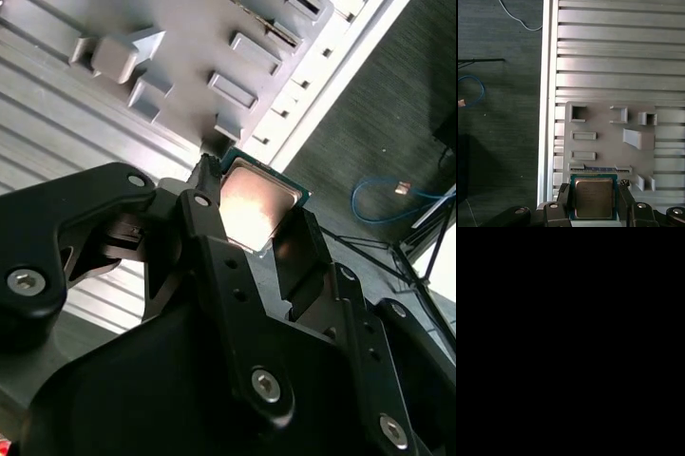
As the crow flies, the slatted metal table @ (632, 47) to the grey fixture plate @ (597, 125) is 210 mm.
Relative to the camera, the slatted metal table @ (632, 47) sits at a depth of 478 mm.
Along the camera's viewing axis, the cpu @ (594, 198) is 150 mm out.
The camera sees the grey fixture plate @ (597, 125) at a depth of 467 mm.
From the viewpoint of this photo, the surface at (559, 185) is 473 mm away.
